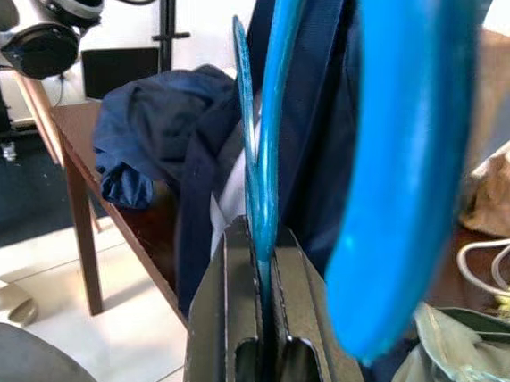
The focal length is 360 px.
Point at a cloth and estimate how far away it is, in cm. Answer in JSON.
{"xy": [149, 116], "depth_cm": 40.0}
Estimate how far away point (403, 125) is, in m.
0.053
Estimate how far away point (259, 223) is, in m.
0.082
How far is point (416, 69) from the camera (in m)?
0.051
